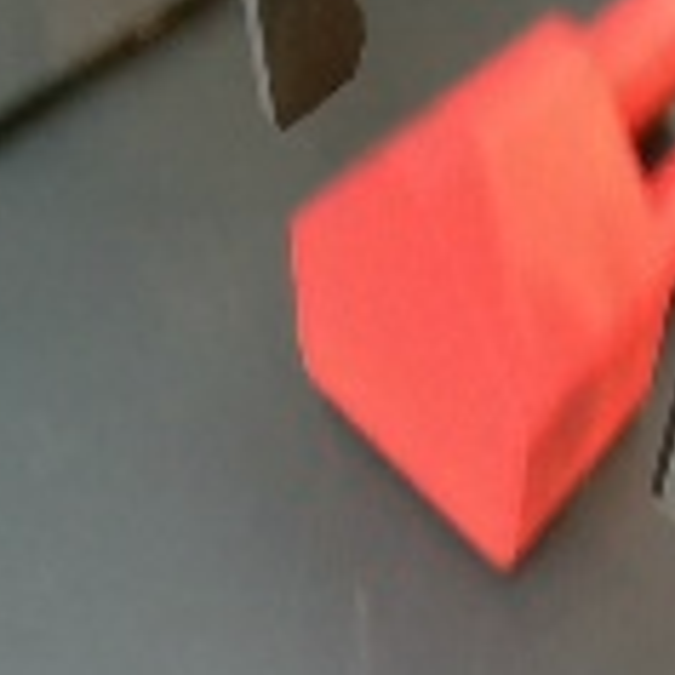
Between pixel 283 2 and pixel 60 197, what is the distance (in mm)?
87

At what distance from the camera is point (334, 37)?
6.27 inches

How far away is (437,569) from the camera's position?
0.504ft

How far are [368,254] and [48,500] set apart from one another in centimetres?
7.4

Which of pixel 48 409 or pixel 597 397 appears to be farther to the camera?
pixel 48 409

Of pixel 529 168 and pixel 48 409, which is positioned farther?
pixel 48 409

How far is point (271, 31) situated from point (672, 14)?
0.072m

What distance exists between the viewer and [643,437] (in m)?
0.162

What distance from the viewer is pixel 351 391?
163mm

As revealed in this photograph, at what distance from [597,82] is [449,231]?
0.120 feet

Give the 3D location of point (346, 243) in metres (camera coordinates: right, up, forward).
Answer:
(0.002, 0.011, 0.145)

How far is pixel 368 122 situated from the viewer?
0.218m

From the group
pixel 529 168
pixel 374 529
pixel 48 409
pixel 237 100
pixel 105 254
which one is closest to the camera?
pixel 529 168

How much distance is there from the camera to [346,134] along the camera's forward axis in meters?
0.217

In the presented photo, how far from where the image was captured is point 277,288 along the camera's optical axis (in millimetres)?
193

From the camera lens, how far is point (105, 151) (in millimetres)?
223

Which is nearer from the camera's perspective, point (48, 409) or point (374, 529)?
point (374, 529)

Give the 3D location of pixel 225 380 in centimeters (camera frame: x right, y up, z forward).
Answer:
(-2.2, -0.7, 18.2)

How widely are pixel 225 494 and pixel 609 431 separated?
2.77 inches

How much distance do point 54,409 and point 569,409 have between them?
0.103m

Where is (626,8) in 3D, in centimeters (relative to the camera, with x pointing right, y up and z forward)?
(5.3, 4.5, 16.0)

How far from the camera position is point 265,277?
0.195 m

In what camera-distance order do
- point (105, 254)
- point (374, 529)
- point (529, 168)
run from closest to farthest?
point (529, 168), point (374, 529), point (105, 254)
